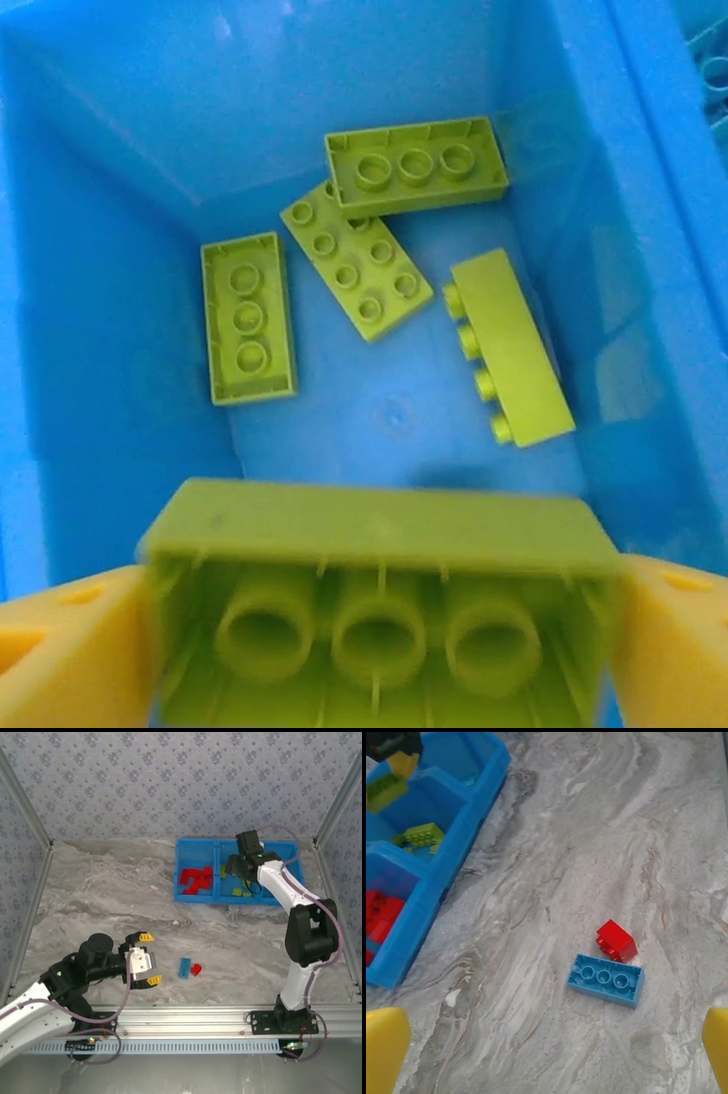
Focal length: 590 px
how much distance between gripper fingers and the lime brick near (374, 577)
Distance is 0.6 in.
